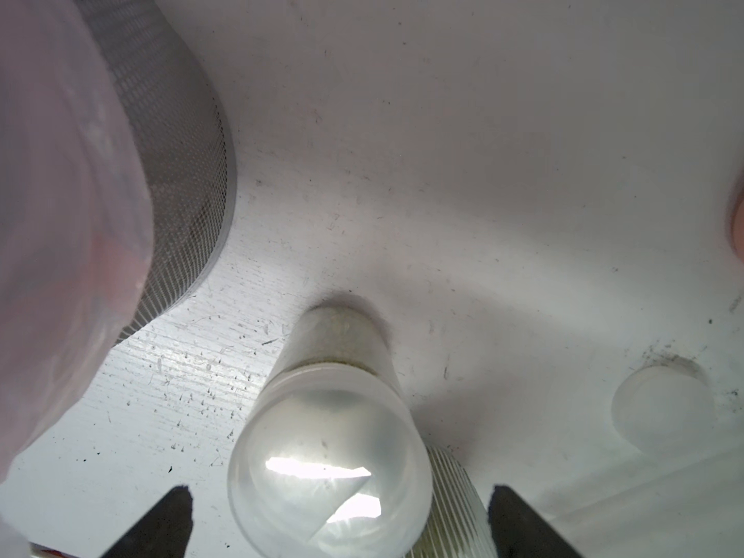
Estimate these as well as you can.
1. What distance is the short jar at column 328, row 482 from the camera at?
Approximately 10.6 centimeters.
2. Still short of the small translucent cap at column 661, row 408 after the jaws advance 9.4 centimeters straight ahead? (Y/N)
Y.
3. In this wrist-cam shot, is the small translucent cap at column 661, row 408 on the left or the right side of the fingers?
Right.
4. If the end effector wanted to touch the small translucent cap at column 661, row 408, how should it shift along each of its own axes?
Right 22.0 centimeters, then down 7.7 centimeters, then forward 12.3 centimeters.
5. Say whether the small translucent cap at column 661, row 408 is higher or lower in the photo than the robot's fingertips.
Higher.
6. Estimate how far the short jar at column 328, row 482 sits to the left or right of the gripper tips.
Left 0.3 centimeters.
